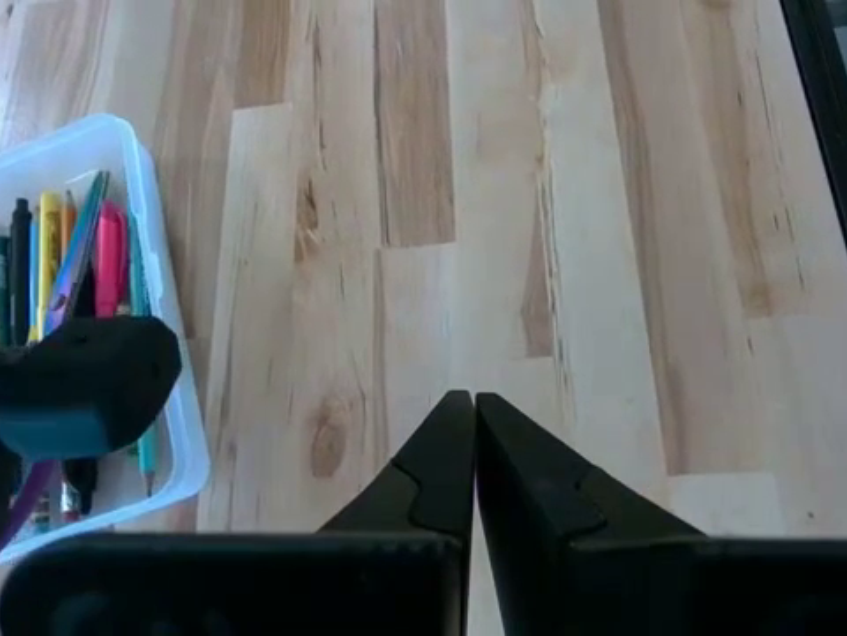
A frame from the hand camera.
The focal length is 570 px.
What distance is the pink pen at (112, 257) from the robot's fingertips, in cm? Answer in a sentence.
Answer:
The gap from the gripper tips to the pink pen at (112, 257) is around 28.3 cm.
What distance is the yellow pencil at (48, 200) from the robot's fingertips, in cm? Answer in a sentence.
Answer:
The gap from the gripper tips to the yellow pencil at (48, 200) is around 33.8 cm.
